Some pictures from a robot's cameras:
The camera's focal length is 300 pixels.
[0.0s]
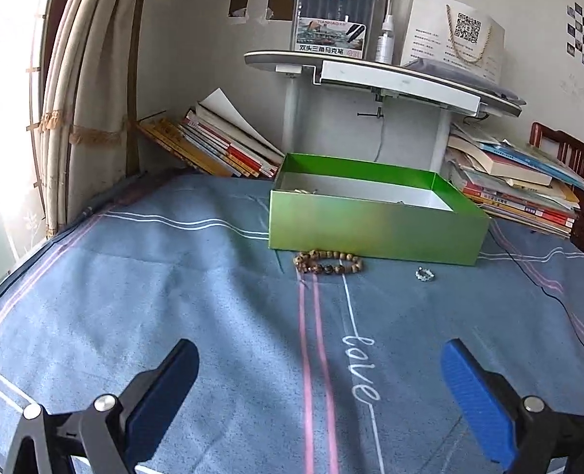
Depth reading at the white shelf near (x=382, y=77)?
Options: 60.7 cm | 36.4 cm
36.4 cm
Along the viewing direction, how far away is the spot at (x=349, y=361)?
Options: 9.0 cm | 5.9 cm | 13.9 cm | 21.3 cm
21.3 cm
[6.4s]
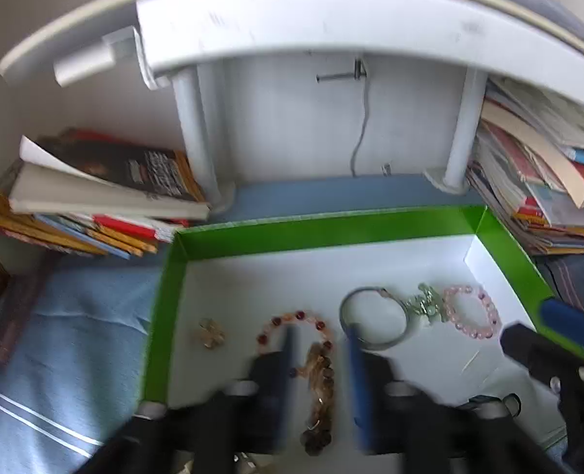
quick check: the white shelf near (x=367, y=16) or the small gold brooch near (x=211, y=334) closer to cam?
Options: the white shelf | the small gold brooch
the white shelf
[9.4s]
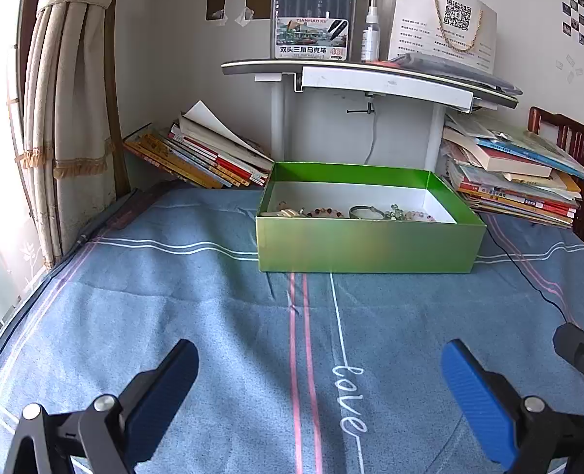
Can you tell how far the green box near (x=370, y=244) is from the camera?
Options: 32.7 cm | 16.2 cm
32.7 cm
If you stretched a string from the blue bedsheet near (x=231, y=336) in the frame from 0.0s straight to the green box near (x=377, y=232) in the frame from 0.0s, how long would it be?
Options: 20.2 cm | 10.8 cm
20.2 cm
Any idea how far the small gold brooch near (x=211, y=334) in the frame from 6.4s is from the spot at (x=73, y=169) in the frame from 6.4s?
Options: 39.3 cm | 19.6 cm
19.6 cm
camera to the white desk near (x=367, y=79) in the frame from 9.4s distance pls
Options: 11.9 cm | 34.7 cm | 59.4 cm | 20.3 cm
34.7 cm
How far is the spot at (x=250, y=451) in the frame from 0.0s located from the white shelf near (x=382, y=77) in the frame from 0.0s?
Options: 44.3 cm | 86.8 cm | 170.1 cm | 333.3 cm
44.3 cm
